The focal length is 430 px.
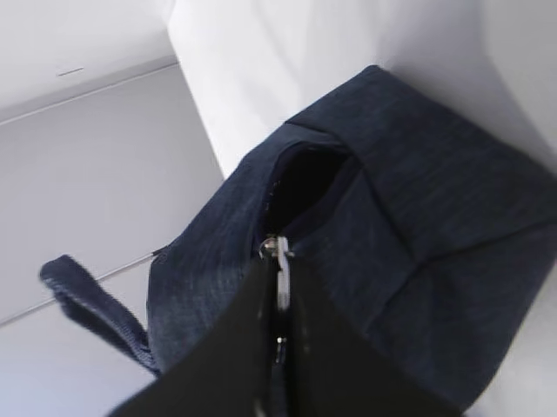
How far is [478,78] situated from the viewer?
0.647ft

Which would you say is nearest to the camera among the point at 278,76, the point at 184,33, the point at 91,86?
the point at 278,76

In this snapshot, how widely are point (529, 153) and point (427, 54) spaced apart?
2.76 inches

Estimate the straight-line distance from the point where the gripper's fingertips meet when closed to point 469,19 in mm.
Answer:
149

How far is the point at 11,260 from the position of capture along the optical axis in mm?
1029

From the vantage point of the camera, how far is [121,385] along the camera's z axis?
3.610 feet

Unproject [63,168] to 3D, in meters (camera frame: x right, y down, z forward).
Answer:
(-0.534, -0.058, 1.060)

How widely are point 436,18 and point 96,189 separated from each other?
102.4 centimetres

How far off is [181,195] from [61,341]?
459 millimetres

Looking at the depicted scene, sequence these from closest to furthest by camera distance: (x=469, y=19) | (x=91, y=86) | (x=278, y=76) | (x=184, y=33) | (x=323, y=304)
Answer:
(x=323, y=304), (x=469, y=19), (x=278, y=76), (x=184, y=33), (x=91, y=86)

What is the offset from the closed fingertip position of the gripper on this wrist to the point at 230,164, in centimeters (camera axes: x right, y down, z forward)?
(-8.4, -7.3, 60.1)

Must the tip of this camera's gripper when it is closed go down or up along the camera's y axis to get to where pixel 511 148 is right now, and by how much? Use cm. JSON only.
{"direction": "up", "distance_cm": 4.5}

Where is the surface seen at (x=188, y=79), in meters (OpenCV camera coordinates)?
(-0.163, -0.201, 0.759)

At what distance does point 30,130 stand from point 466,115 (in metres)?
1.099

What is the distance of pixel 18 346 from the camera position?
1.034 m

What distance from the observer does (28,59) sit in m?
0.739

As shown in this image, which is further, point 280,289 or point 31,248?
point 31,248

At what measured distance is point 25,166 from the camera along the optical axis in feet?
3.436

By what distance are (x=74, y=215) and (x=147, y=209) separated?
6.81 inches

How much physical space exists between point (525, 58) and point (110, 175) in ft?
3.436

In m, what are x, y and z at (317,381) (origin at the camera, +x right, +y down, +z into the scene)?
(0.005, 0.028, 0.063)

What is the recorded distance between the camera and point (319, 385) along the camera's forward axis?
62 millimetres

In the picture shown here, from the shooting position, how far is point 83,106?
1.061m

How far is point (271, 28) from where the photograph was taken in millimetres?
371

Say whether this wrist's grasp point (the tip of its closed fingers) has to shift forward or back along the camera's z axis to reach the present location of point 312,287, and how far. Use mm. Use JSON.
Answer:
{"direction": "back", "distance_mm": 25}

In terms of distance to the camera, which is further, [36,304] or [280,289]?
[36,304]

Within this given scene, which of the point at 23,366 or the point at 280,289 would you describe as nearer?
the point at 280,289
